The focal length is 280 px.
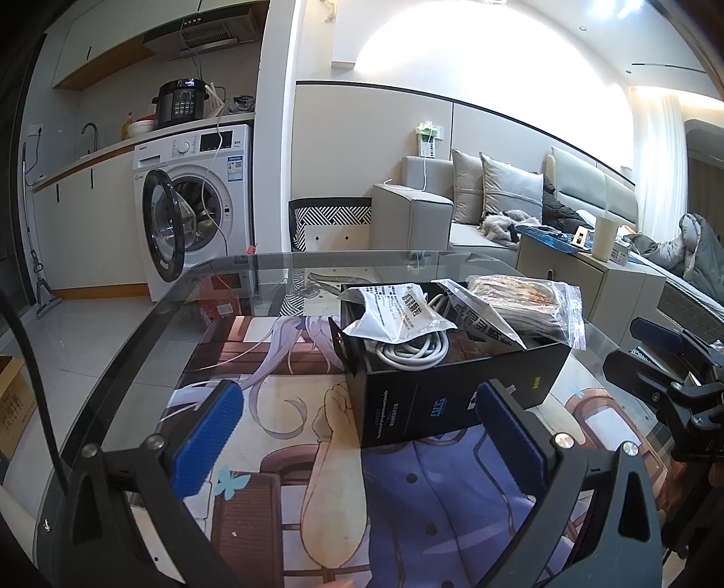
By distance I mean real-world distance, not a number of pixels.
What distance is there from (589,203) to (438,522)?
2.762 m

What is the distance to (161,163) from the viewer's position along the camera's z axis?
89.2 centimetres

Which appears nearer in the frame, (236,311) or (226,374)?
(226,374)

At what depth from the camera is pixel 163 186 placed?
73.7 centimetres

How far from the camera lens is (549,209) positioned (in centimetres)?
145.7

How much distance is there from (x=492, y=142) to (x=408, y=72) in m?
0.779

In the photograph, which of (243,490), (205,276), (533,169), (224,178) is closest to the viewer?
(243,490)

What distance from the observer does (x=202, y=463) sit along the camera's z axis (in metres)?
0.067

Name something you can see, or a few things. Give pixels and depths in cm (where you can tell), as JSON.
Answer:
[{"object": "washing machine", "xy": [195, 203]}, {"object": "grey sofa", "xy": [414, 219], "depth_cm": 103.4}, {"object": "coiled grey cable", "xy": [412, 351]}, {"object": "black box", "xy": [457, 394], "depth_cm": 16.6}]

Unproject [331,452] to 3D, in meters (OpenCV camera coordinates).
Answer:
(-0.020, 0.106, 0.174)

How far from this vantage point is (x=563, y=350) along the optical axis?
0.175 meters

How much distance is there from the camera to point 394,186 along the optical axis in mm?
1501

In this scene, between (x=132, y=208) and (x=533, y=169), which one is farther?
(x=533, y=169)

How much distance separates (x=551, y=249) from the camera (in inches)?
30.04

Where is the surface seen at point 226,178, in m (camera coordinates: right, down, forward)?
(-0.577, -0.525, 1.015)

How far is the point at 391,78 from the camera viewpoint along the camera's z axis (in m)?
1.377

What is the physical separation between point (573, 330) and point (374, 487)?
0.626 ft

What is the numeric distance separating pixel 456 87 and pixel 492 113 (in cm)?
32.1
